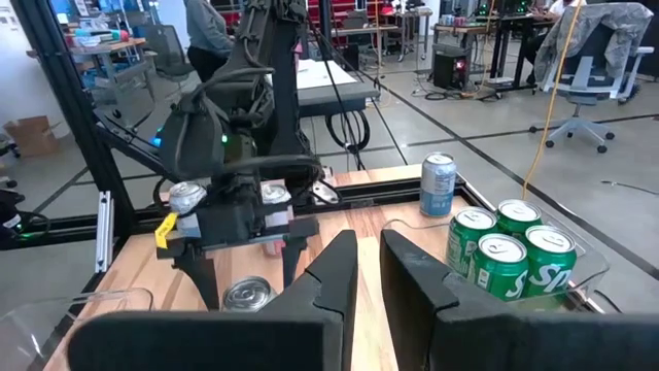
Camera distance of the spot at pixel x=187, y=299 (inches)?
about 21.0 inches

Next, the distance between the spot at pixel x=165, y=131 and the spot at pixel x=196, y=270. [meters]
about 0.151 meters

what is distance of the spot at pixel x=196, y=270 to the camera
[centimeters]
about 36.4 centimeters

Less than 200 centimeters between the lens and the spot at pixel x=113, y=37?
no

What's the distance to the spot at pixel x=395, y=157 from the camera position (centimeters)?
about 317.8 centimeters

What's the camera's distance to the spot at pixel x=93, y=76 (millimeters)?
about 3816 millimeters

